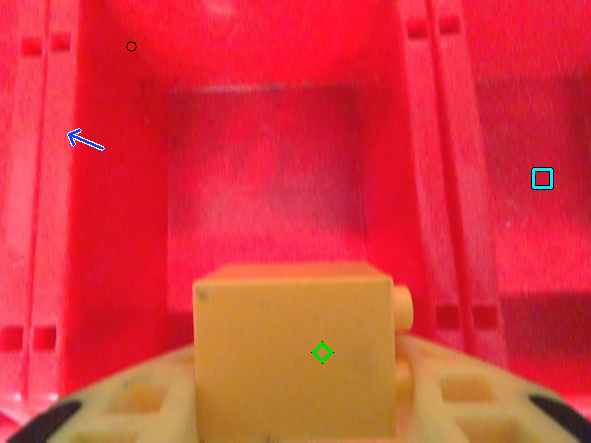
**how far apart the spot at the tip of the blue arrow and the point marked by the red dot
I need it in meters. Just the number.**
0.058

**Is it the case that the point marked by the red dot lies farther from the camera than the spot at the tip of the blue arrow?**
Yes

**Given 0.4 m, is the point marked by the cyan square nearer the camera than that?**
Yes

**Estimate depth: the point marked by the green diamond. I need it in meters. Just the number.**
0.064

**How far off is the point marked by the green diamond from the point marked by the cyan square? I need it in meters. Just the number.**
0.176

